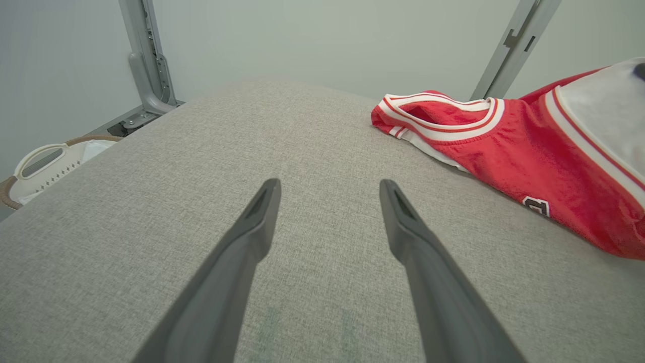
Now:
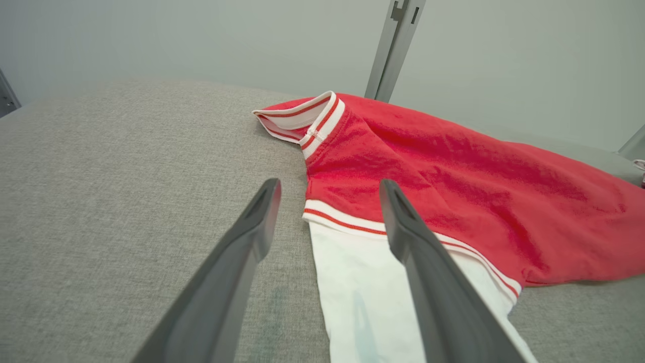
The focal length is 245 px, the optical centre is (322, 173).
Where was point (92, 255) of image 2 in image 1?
[294, 200]
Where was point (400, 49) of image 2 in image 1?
[508, 73]
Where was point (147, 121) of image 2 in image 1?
[305, 115]
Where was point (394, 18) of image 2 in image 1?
[507, 45]
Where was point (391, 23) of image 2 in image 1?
[503, 49]
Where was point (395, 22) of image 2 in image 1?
[507, 48]
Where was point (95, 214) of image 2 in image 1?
[289, 174]
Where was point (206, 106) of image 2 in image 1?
[344, 109]
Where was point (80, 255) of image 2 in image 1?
[286, 198]
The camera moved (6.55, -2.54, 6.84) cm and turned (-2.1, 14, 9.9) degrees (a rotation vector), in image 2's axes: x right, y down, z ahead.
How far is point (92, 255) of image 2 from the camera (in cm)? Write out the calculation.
Same point in image 1: (294, 200)
Lens distortion: too large to triangulate
Depth ≈ 14.2 cm
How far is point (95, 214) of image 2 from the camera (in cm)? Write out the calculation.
Same point in image 1: (289, 174)
Lens distortion: too large to triangulate
Depth ≈ 16.2 cm
